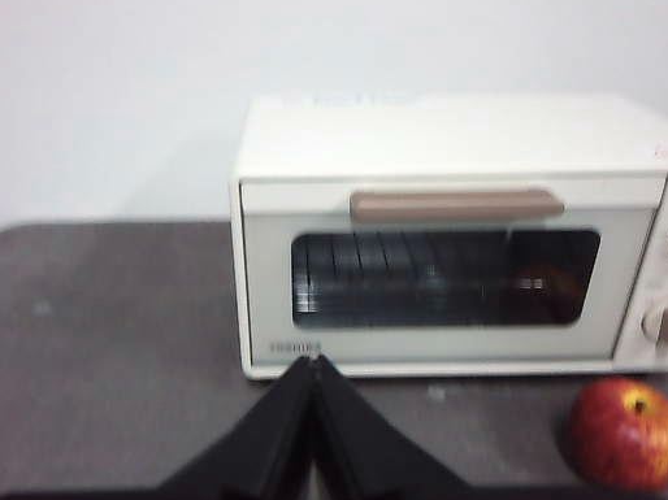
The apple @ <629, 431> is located 34.1 centimetres from the end effector's fingertips.
